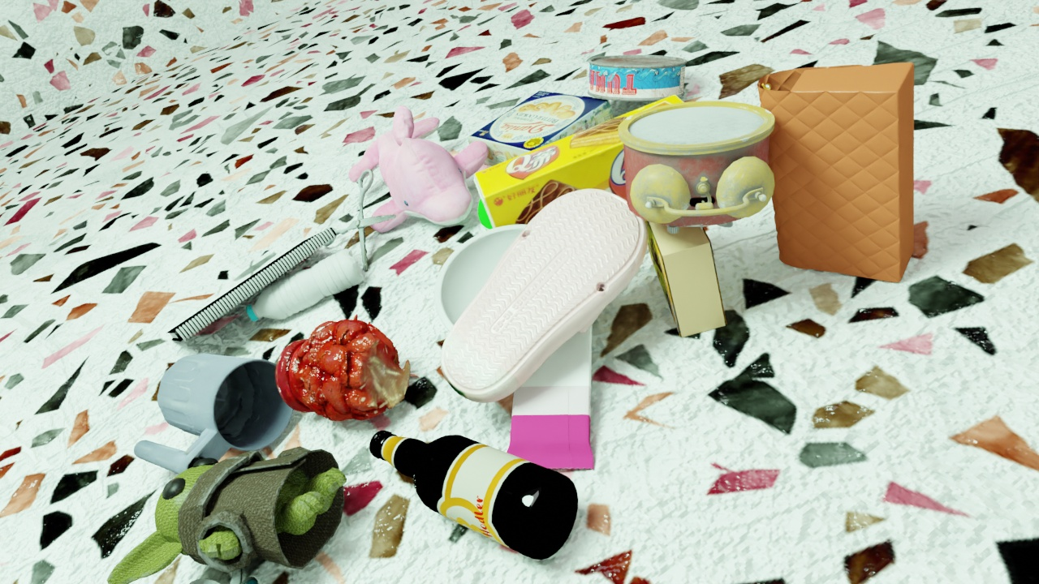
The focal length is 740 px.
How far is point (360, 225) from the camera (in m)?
0.939
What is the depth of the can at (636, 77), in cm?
99.8
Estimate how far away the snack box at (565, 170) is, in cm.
77.7
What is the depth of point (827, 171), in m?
0.581
